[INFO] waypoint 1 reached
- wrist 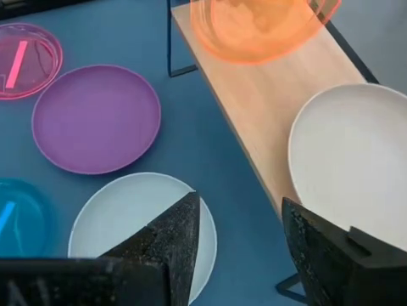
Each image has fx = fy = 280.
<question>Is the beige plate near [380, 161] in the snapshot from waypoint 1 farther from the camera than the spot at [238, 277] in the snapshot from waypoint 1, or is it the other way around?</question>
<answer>spot at [238, 277] in the snapshot from waypoint 1</answer>
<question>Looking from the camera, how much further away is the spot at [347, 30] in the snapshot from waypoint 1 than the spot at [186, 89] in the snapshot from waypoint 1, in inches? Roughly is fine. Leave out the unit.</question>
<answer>42</answer>
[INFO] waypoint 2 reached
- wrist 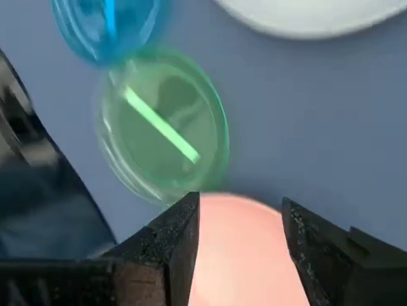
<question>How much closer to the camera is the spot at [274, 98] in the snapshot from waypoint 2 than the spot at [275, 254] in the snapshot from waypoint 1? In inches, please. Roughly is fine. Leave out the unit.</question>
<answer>7</answer>
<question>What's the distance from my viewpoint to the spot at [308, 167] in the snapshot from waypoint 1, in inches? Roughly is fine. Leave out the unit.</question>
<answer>12</answer>
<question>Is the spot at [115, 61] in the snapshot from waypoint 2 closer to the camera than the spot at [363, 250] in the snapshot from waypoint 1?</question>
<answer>No</answer>
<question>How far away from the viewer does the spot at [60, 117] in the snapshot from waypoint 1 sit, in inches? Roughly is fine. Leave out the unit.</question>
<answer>17</answer>
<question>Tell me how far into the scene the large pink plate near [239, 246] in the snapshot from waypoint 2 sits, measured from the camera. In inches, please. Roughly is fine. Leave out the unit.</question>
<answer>11</answer>
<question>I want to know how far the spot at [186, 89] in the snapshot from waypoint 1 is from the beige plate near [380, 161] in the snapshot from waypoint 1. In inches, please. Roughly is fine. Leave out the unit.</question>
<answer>13</answer>
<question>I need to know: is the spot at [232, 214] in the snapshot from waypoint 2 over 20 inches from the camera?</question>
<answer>No</answer>
